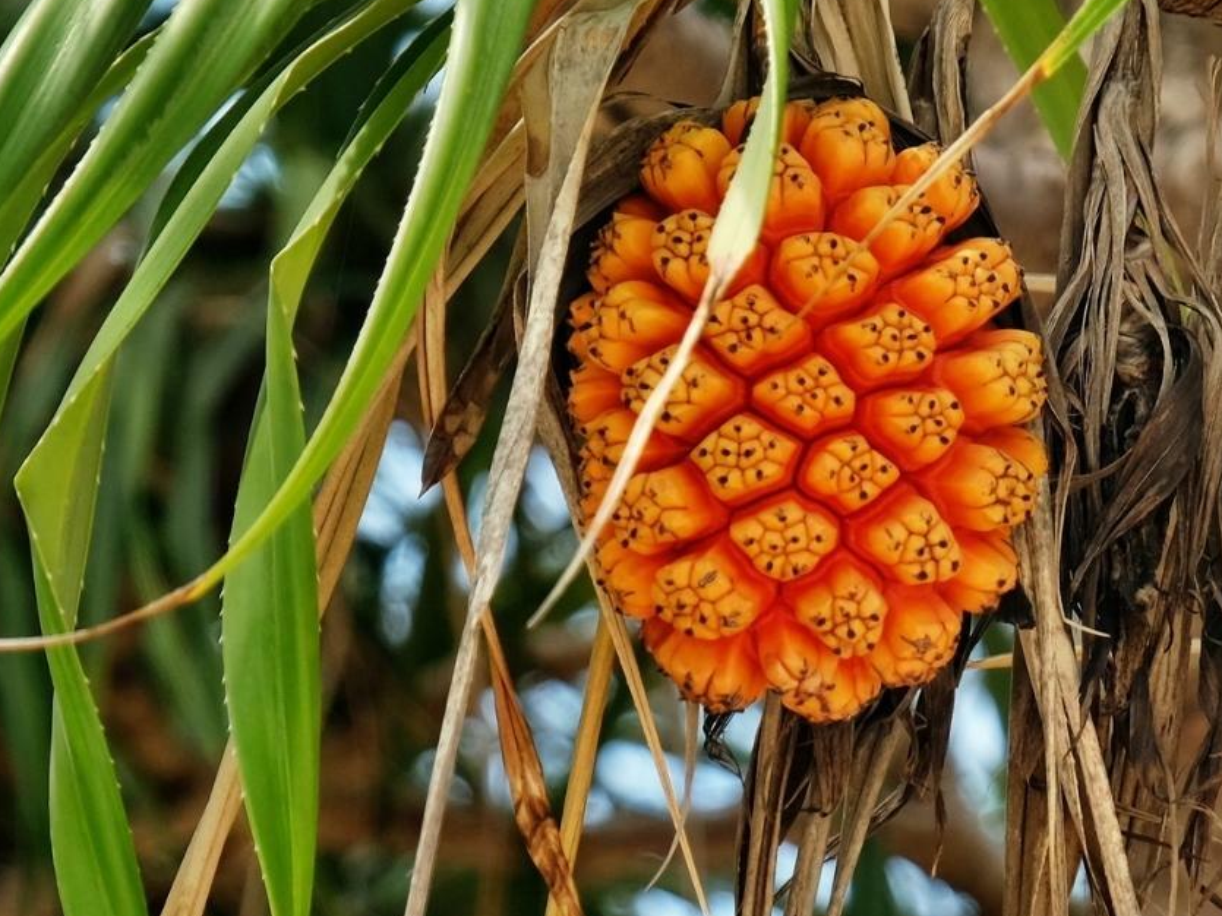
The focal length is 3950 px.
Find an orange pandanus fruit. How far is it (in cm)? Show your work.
Position in the image: (807, 416)
Edge pixels: (802, 109), (815, 719)
Apparent size = √((815 - 802)² + (719 - 109)²) = 610 px
Actual size ≈ 19.6 cm
Distance from the camera = focal length · actual size / apparent size = 3950 · 19.6 / 610 = 126.9 cm
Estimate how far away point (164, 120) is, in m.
1.211
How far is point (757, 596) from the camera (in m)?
1.263
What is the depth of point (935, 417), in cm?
125.9
